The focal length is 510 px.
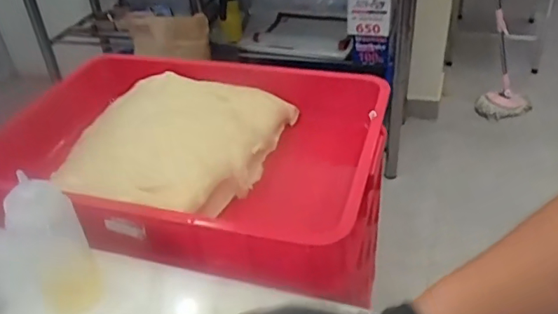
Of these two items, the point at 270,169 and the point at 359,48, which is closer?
the point at 270,169

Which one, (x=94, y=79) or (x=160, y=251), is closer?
(x=160, y=251)

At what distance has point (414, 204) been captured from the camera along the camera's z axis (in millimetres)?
1885

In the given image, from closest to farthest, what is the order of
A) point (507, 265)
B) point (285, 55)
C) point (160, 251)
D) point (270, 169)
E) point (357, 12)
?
point (507, 265)
point (160, 251)
point (270, 169)
point (357, 12)
point (285, 55)

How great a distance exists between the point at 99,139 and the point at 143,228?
16.5cm

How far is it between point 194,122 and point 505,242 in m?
0.512

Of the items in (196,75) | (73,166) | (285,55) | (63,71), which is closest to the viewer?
(73,166)

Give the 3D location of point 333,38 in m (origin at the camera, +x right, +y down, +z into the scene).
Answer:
(0.193, -0.421, 1.799)

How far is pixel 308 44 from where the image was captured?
1.823m

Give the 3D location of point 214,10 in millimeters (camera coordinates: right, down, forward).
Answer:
(-276, -632, 2183)

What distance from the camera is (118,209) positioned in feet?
2.132

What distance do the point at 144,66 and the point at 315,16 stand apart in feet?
3.783

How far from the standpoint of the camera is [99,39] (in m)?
2.170

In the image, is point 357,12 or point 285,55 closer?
point 357,12

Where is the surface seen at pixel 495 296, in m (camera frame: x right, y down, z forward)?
(0.153, 0.099, 0.360)

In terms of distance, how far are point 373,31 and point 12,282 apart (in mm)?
1357

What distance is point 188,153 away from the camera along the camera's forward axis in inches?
29.82

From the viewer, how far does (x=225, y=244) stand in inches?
24.09

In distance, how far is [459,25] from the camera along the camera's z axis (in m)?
2.558

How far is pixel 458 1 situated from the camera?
2.417 metres

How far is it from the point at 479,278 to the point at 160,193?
45.6cm

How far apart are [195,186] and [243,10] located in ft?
4.550

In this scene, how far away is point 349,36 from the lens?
68.88 inches
